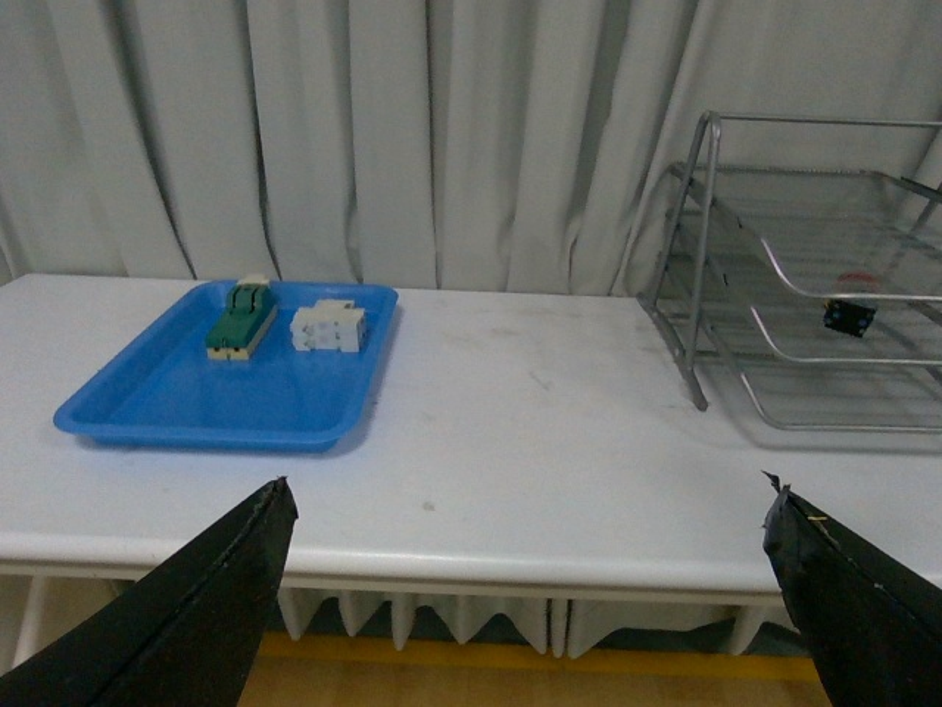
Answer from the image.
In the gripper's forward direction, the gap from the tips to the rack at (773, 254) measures 36.7 cm.
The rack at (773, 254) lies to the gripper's right.
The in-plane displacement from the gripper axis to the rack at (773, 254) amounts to 23.2 cm right and 8.8 cm down.
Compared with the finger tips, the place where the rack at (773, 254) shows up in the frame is higher.
